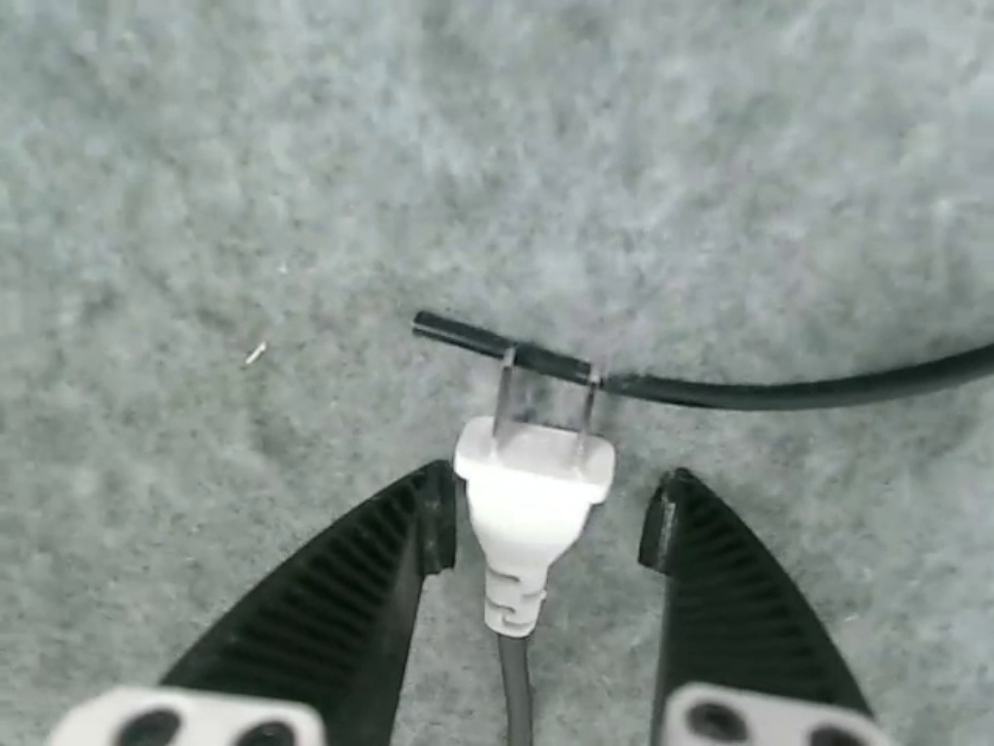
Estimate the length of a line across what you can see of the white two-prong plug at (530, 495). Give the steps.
Physical size: about 2.4 cm
Edge pixels: (456, 454), (585, 525)
Apparent size = sqrt((585 - 456)^2 + (525 - 454)^2) = 147 px
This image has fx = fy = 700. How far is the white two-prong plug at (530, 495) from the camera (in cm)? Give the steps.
Distance = focal length * physical size / apparent size = 700 * 2.4 / 147 = 11.4 cm
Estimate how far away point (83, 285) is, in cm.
11.1
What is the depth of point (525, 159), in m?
0.099
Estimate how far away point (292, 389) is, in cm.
11.8
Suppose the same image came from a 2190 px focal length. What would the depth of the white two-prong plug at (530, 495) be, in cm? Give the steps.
Distance = focal length * physical size / apparent size = 2190 * 2.4 / 147 = 35.8 cm
